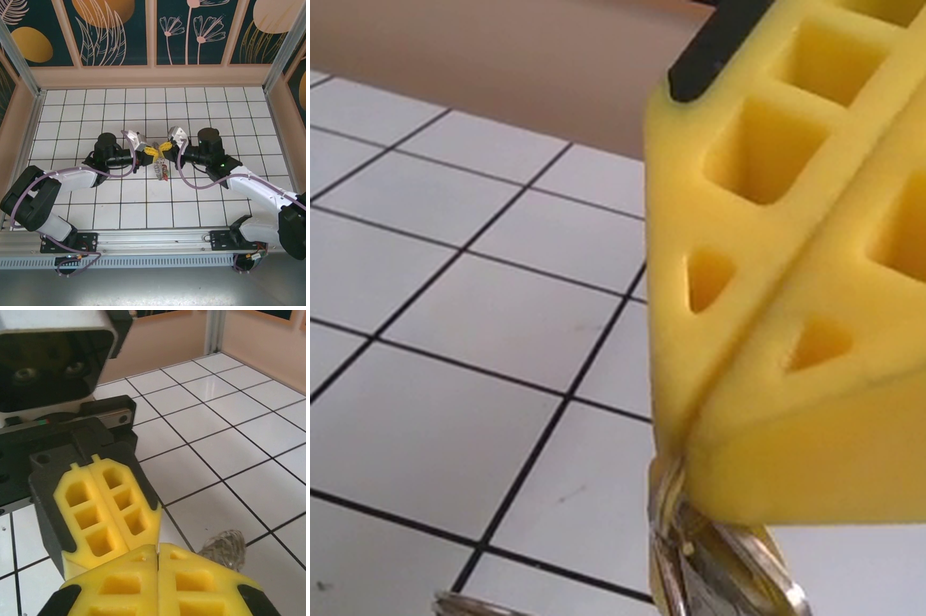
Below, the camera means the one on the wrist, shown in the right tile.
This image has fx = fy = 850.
Determine whether pixel [876, 90] or pixel [402, 28] is closer to the camera.
pixel [876, 90]

What's the distance from my viewpoint to pixel [458, 422], in centimetres?
~37.6 centimeters

Need depth of pixel [775, 612] from the camera. (Unit: centimetres)
~8.5 centimeters

Quick one: depth of pixel [650, 20], in centimetres?
~66.1 centimeters

How far is pixel [441, 114] from me, looking through this camera, in centimetres?
~66.6 centimeters

Give me the range from the camera to pixel [630, 417]. (Unit: centimetres)
~39.6 centimeters

Pixel [775, 612] from pixel [458, 422], distance, in centimetres?
~30.5 centimeters

What's the length of the vector from pixel [402, 28] to pixel [630, 417], in centimetres?
~46.8 centimeters

